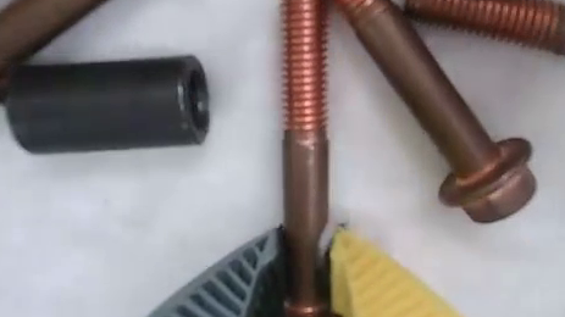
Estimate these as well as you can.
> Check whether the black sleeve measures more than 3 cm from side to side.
No.
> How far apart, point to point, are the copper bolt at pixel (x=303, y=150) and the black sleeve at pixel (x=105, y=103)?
About 4 cm.
